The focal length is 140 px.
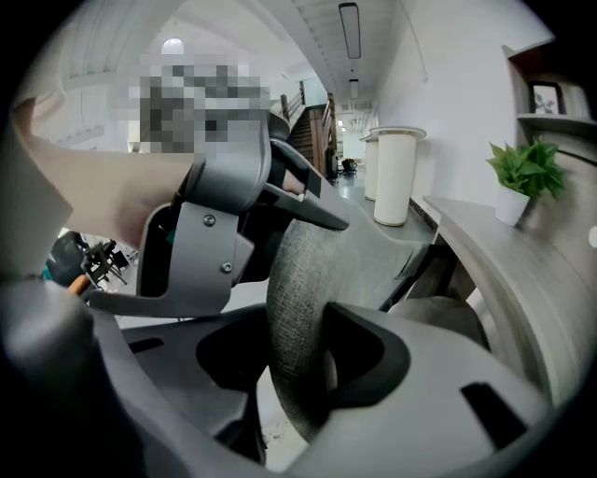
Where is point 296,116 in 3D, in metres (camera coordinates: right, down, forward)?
(-0.253, -4.025, 3.877)

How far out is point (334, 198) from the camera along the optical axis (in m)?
0.120

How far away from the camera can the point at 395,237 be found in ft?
2.938

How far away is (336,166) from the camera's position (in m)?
3.389

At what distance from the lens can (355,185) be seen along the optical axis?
248.1 cm

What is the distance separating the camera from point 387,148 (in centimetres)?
80.2

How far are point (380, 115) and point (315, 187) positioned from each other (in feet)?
13.573

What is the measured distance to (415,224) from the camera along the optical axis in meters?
1.012

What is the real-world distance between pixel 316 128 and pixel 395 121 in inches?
50.80

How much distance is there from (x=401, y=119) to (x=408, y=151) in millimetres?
1351

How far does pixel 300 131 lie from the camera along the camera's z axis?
353.6 cm

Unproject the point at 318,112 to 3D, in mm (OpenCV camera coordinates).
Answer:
(217, -1797, 1650)

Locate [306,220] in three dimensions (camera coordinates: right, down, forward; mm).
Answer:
(2, -12, 112)

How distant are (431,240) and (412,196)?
0.736m

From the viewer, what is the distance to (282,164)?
10.1 centimetres

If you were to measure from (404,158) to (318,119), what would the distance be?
1.585 m

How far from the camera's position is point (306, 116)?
12.989 feet
